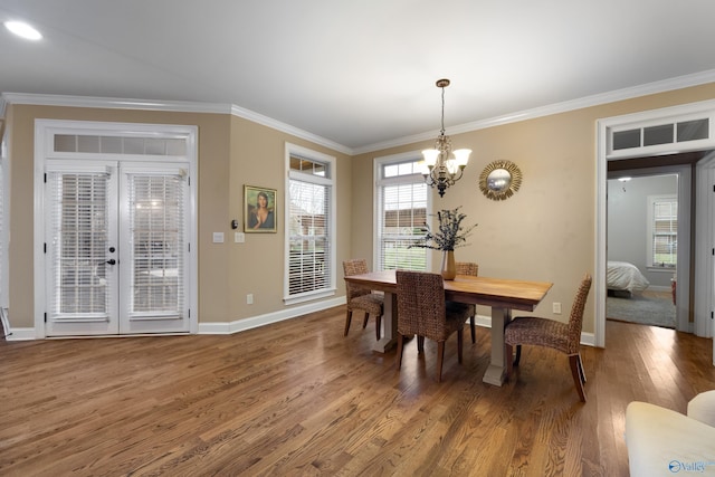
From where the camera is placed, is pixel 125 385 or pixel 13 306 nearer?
pixel 125 385

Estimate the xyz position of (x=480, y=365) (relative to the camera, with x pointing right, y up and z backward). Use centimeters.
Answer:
(114, -118, -278)

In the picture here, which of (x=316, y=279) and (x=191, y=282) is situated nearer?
(x=191, y=282)

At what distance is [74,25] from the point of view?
7.23 feet

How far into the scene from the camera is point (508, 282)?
289cm

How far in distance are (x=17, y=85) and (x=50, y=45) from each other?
121cm

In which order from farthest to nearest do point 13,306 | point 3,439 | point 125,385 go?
point 13,306 → point 125,385 → point 3,439

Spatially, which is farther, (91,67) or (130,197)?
(130,197)

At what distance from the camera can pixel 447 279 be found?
3012mm

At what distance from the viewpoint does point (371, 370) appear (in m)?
2.68

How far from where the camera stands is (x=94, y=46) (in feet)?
8.05

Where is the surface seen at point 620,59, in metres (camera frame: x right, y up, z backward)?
(2.26, 1.54, -2.59)

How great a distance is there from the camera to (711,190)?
3438mm

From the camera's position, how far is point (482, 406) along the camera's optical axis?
2131 mm

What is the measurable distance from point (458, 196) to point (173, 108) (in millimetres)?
3752

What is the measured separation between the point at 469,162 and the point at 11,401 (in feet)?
16.2

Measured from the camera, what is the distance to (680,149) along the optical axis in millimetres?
2953

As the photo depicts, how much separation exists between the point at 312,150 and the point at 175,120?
1833mm

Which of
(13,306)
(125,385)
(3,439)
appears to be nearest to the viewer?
(3,439)

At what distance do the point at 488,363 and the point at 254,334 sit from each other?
2609 millimetres

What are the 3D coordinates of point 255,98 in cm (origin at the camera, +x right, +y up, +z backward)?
(-117, 160, -344)

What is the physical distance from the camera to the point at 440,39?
7.70ft

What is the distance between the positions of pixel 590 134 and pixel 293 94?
3303 millimetres
